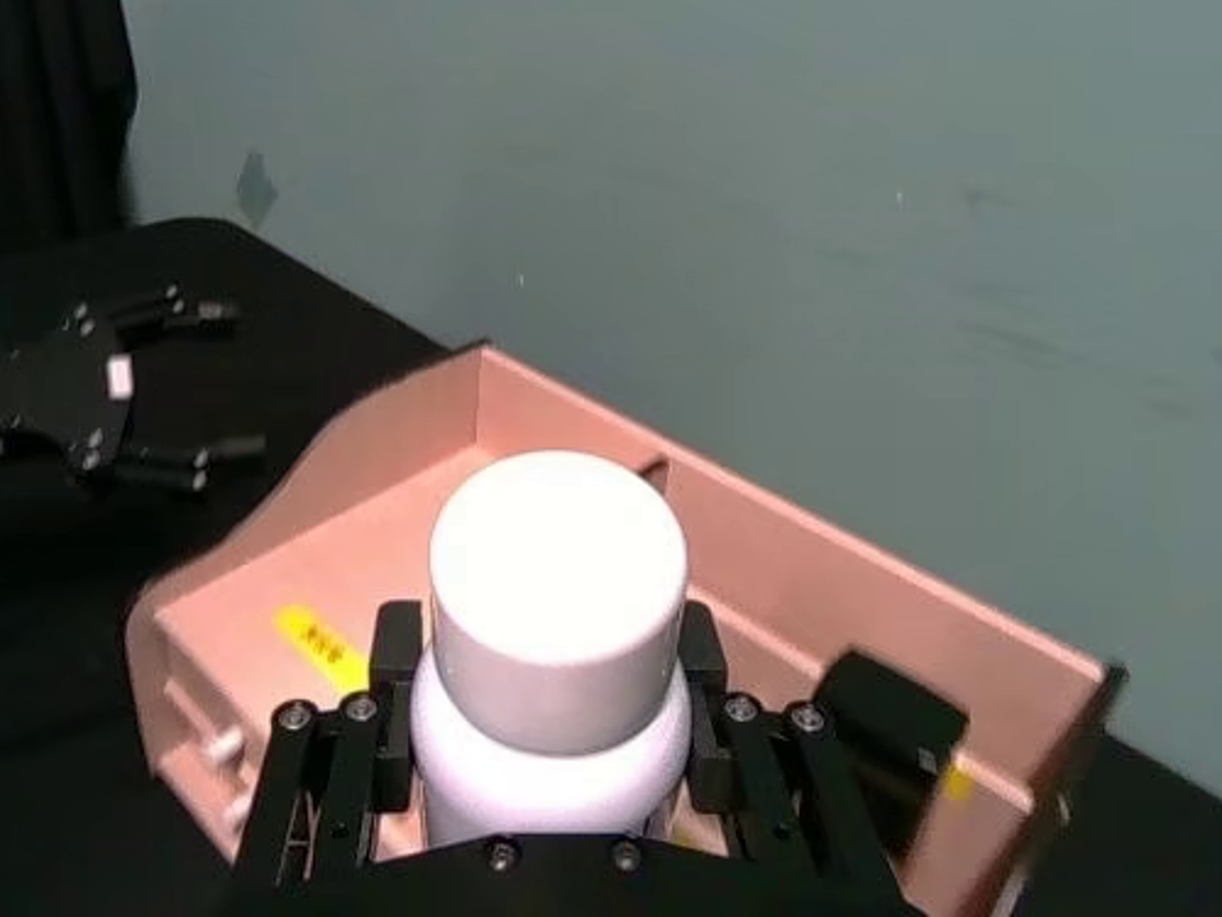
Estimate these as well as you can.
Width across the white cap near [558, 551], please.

3.1 cm.

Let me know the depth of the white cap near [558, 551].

12.4 cm.

